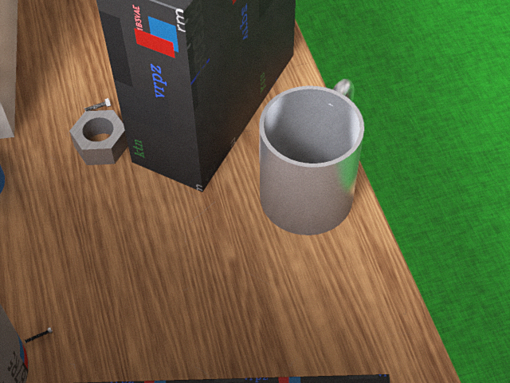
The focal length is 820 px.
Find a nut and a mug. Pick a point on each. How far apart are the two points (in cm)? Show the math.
Nut: at (94, 128), depth: about 65.9 cm
Mug: at (310, 140), depth: about 62.7 cm
Offset across the image: about 17.1 cm
Depth offset = 65.9 - 62.7 = 3.2 cm
Total distance = sqrt(offset across the image^2 + depth offset^2) = sqrt(17.1^2 + 3.2^2) = 17.4 cm
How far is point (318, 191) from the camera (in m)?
0.56
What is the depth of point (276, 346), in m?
0.56
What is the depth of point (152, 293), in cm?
58.5
